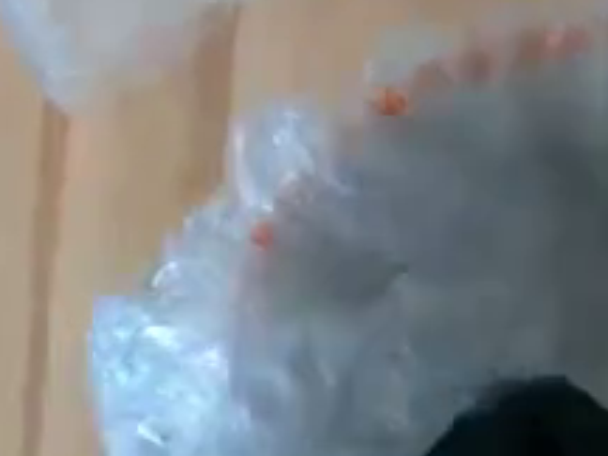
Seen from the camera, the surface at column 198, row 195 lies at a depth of 0.23m.
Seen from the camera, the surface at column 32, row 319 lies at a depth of 0.25m.
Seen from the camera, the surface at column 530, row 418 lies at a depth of 0.09m.
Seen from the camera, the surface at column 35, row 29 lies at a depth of 0.25m.
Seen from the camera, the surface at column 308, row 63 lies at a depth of 0.22m.
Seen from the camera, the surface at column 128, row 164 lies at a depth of 0.24m.
